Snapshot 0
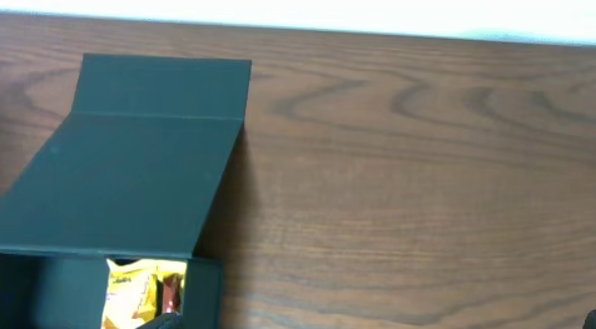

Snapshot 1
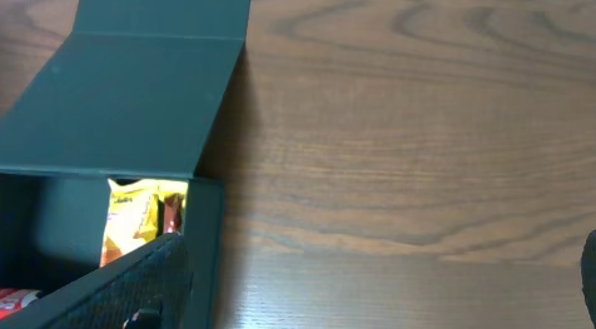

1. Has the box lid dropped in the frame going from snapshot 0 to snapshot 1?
No
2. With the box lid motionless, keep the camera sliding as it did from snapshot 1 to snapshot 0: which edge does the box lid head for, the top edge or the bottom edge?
The bottom edge
